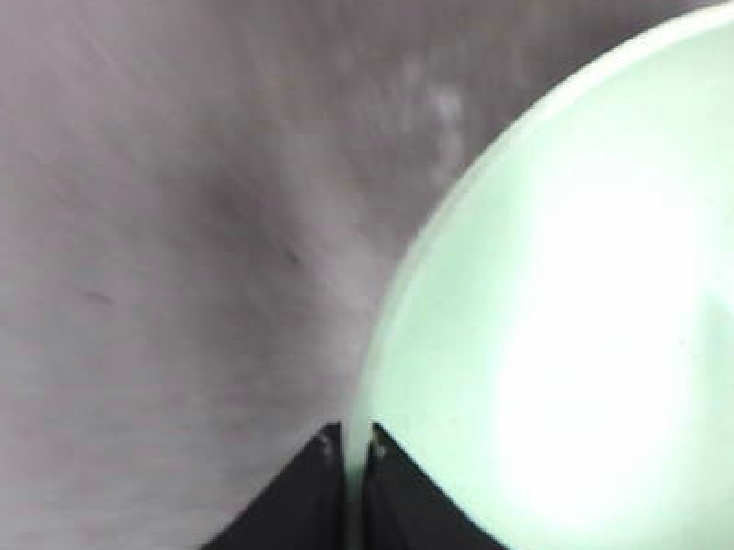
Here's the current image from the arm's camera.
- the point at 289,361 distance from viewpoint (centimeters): 32
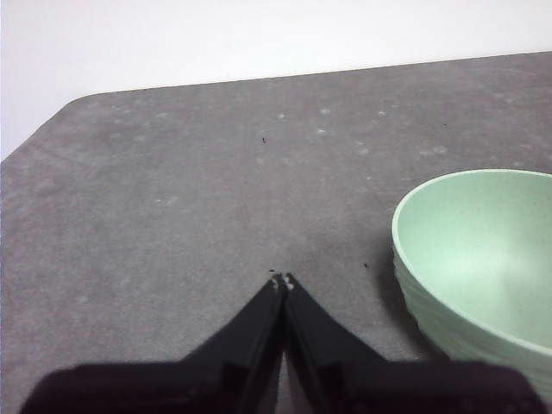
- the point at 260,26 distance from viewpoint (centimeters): 70
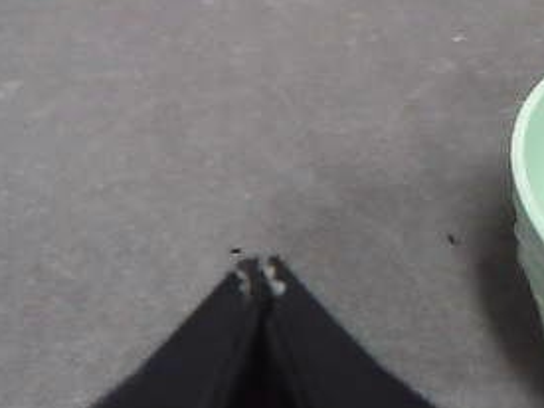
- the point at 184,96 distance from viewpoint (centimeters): 39
